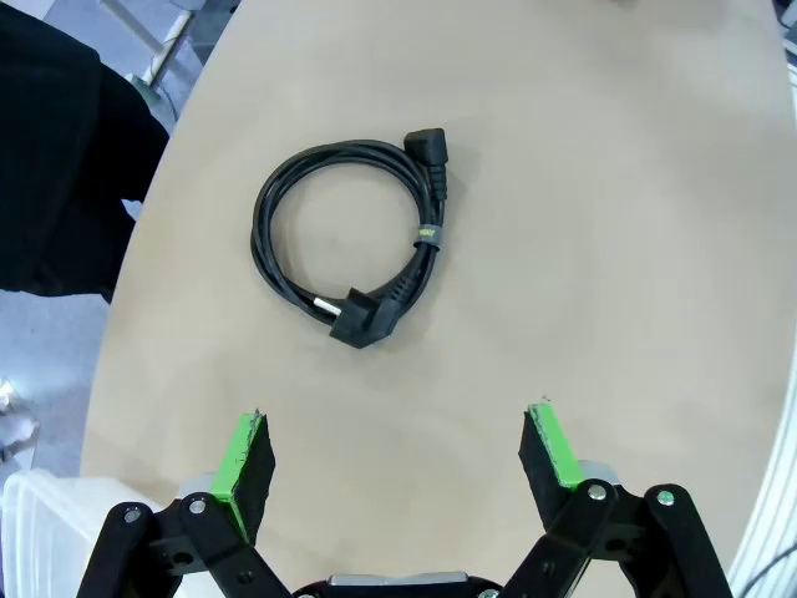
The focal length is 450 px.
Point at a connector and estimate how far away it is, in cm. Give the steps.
Location: (366, 320)
Edge pixels: (340, 306), (391, 332)
Apparent size = √((391 - 340)² + (332 - 306)²) = 57 px
Physical size ≈ 3.9 cm
Distance from the camera = focal length · physical size / apparent size = 450 · 3.9 / 57 = 30.8 cm
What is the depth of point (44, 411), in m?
1.444
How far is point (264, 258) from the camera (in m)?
0.334
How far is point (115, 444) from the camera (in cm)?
35.1
